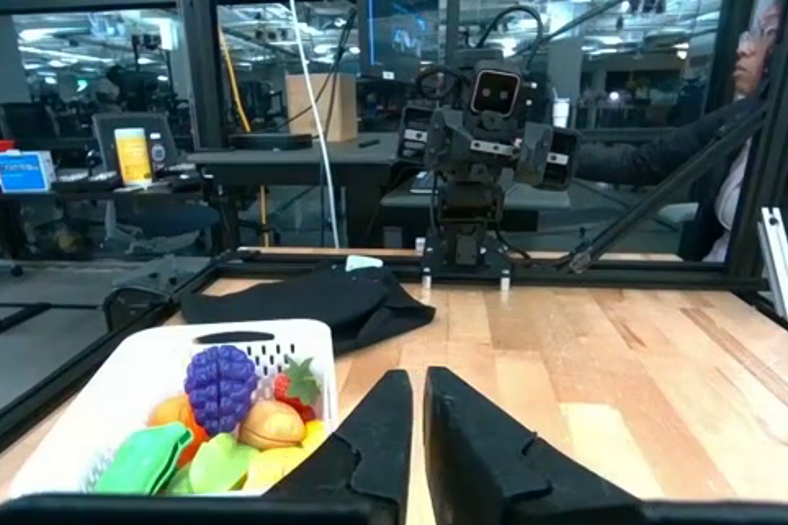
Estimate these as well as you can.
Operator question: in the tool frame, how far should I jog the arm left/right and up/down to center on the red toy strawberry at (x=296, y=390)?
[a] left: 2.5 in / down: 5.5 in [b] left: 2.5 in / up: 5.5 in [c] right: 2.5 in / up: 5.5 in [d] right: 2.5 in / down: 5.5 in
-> a
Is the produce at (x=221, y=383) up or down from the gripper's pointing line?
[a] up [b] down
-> b
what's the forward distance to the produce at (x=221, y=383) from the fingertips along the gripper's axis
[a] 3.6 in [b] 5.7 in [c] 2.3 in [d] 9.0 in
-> d
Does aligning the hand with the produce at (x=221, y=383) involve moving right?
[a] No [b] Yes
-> a
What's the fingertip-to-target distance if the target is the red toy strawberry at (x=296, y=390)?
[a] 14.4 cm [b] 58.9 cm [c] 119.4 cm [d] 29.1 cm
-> d
